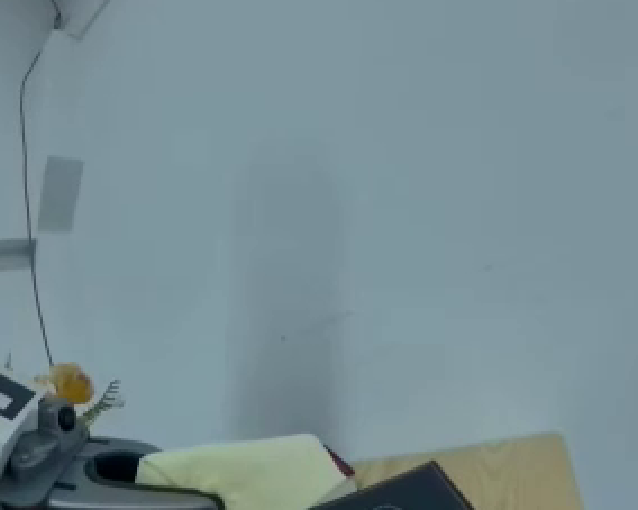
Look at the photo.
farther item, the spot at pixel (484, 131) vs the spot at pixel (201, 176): spot at pixel (201, 176)
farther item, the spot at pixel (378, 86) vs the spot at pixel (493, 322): spot at pixel (378, 86)
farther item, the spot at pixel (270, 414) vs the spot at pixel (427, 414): spot at pixel (270, 414)
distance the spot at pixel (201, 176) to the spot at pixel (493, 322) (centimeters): 56.0
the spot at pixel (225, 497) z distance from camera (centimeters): 17.2
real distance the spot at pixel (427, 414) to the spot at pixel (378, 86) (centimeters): 47.4
